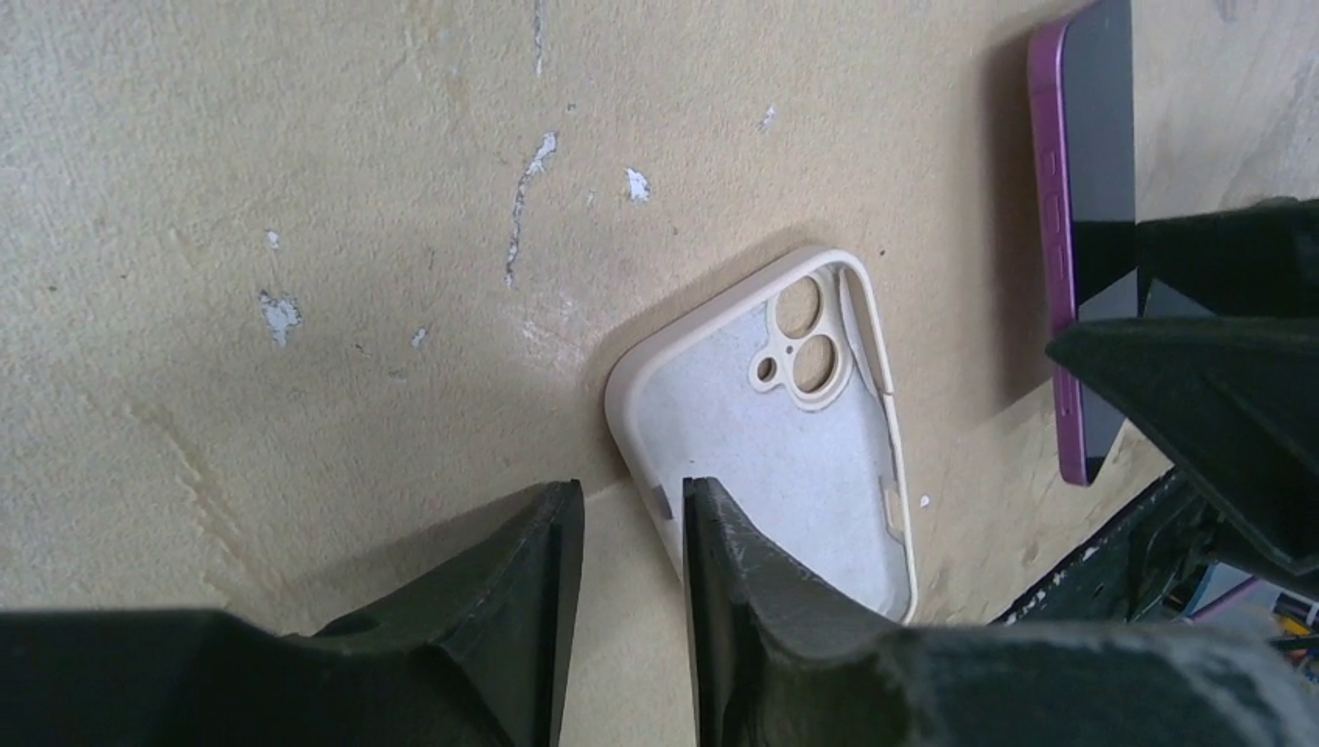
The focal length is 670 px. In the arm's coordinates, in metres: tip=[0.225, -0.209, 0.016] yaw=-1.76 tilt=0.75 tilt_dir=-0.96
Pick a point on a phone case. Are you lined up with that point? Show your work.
Phone case: pixel (711, 413)
Spot straight below the gripper: (611, 474)
Error right in the picture ≈ 0.027 m
Error up in the picture ≈ 0.010 m
Picture right, in the arm's axes = (cos(yaw), sin(yaw)) = (cos(-1.76), sin(-1.76)) = (-0.188, -0.982)
Picture up, in the arm's axes = (-sin(yaw), cos(yaw)) = (0.982, -0.188)
Move = error right * picture right + error up * picture up = 0.027 * (-0.188, -0.982) + 0.010 * (0.982, -0.188) = (0.005, -0.028) m
New position = tip + move = (0.225, -0.209) + (0.005, -0.028) = (0.230, -0.237) m
Distance to move = sqrt(0.005^2 + (-0.028)^2) = 0.028 m
Lined up (within 0.02 m)? 0.028 >= 0.02, so no
